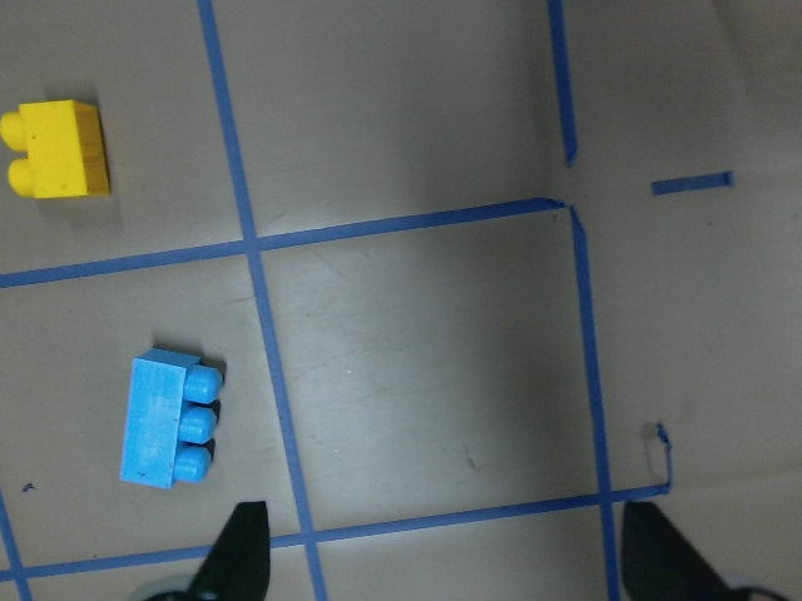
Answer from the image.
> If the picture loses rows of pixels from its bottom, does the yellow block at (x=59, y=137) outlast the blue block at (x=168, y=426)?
Yes.
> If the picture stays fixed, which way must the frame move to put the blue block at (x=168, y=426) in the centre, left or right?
Left.
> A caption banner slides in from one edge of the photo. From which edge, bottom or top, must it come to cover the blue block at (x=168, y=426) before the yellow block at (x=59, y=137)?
Bottom.
